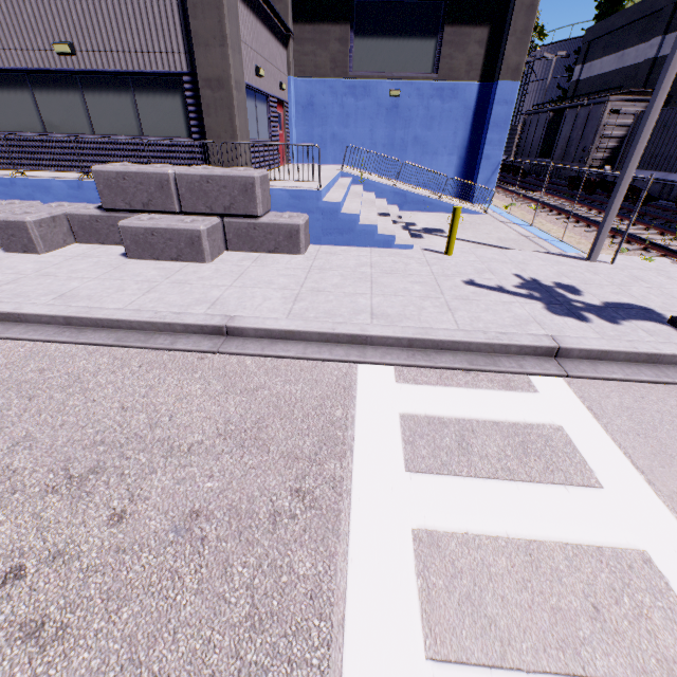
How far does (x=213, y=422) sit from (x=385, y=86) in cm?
1746

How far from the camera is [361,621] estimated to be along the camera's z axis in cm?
228

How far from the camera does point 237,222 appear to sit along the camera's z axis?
821 centimetres

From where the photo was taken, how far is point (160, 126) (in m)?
9.81

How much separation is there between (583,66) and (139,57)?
116 feet

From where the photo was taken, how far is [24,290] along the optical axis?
6152mm

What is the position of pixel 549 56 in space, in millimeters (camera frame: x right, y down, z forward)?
(19395, -25908, 31109)

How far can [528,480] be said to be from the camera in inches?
129

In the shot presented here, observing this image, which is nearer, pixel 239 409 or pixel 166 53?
pixel 239 409

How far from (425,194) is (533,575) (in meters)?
15.4

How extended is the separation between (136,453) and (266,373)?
173 cm

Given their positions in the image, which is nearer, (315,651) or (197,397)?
(315,651)

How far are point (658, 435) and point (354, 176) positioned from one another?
13.4 metres

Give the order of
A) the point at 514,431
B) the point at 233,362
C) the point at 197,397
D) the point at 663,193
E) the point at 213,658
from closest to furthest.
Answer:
the point at 213,658 < the point at 514,431 < the point at 197,397 < the point at 233,362 < the point at 663,193

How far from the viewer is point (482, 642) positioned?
7.22 ft

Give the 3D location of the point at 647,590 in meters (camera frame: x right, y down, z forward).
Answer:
(2.27, 1.85, 2.48)

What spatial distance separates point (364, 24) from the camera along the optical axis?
14578mm

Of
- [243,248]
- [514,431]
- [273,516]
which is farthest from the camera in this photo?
[243,248]

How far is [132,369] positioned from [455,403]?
4.30 m

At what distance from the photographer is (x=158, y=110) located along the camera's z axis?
962cm

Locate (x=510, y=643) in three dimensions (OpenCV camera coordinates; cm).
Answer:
(112, 198, 220)

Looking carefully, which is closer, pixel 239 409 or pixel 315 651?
pixel 315 651

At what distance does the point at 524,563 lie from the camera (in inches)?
103
